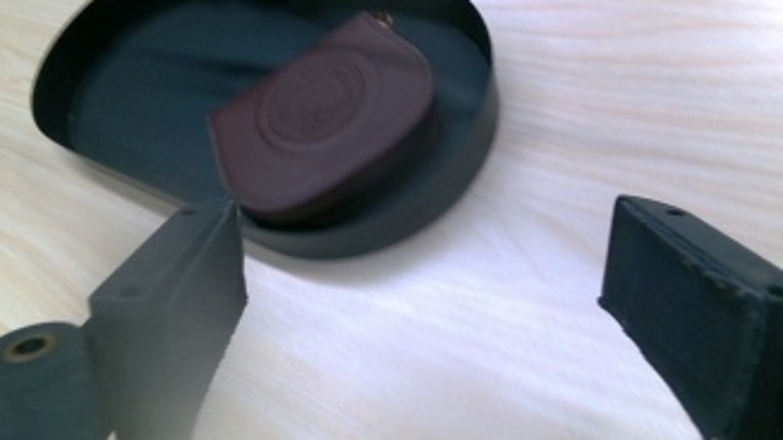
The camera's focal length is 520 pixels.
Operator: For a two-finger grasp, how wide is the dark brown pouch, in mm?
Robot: around 104 mm
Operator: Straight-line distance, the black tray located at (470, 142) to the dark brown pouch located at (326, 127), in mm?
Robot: around 63 mm
